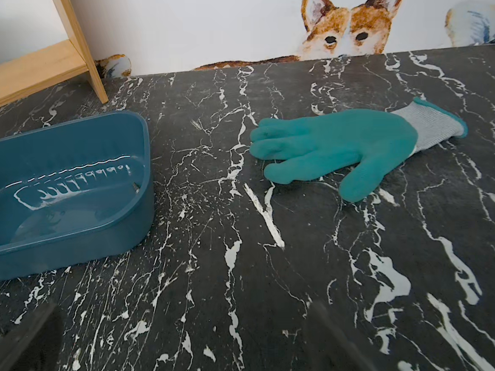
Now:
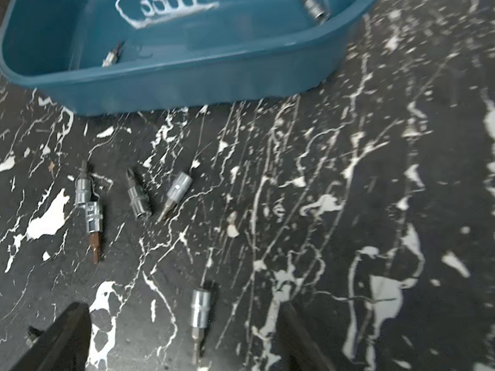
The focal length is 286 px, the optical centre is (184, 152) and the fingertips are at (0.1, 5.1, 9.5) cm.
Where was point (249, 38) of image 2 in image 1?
[101, 216]
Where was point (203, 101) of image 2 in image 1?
[66, 264]
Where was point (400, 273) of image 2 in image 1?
[180, 369]
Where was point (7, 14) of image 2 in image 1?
out of view
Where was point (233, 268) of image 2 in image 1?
out of view
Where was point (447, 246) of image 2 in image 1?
[205, 342]
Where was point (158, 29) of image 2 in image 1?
[48, 210]
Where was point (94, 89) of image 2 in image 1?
out of view
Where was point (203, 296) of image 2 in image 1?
out of view
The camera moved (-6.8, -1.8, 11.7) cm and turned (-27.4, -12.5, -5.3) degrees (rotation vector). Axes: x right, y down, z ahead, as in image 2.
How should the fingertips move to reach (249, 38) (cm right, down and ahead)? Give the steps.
Match in image 1: (101, 216)
Lens distortion: small
With the camera's turn undone = (101, 216) rotated by (27.4, 12.5, 5.3) degrees = (167, 71)
Disparity in x = 167 - 249 = -82 px
Pixels from centre = 167 - 184 = -17 px
Depth = (focal length × move right - pixels from centre × move ahead) / disparity = (286 × (-6.8) - (-17) × 11.7) / (-82) = (-1944.8 - (-198.9)) / (-82) = -1745.9 / (-82) = 21.3 cm
Right of the camera ≈ 4.9 cm
Down from the camera ≈ -7.9 cm
Offset = (right, down, depth) - fingertips = (4.9, -7.9, 21.3) - (0.1, 5.1, 9.5) = (4.8, -13.0, 11.8) cm
Between the fingers? no
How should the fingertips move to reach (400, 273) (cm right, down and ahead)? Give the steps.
Match in image 1: (180, 369)
Lens distortion: small
With the camera's turn undone = (180, 369) rotated by (27.4, 12.5, 5.3) degrees = (228, 204)
Disparity in x = 228 - 400 = -172 px
Pixels from centre = 228 - 184 = 44 px
Depth = (focal length × move right - pixels from centre × move ahead) / disparity = (286 × (-6.8) - 44 × 11.7) / (-172) = (-1944.8 - 514.8) / (-172) = -2459.6 / (-172) = 14.3 cm
Right of the camera ≈ 10.9 cm
Down from the camera ≈ 5.7 cm
Offset = (right, down, depth) - fingertips = (10.9, 5.7, 14.3) - (0.1, 5.1, 9.5) = (10.8, 0.6, 4.8) cm
Between the fingers? no
